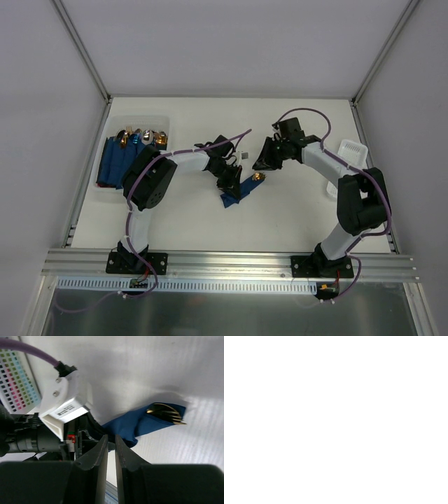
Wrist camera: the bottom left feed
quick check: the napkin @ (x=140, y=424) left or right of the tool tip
right

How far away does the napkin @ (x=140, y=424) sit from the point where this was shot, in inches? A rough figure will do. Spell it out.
eight inches

